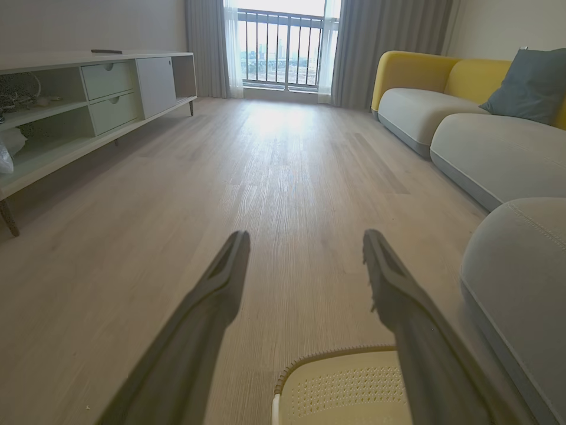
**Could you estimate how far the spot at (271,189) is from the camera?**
Depth: 134.9 centimeters.

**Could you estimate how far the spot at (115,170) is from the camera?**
Depth: 147.4 centimeters.

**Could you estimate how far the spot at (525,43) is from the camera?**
Depth: 192.0 centimeters.

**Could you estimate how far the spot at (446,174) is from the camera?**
Depth: 150.7 centimeters.

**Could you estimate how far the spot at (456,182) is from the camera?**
Depth: 141.8 centimeters.

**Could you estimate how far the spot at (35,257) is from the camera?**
Depth: 91.3 centimeters.

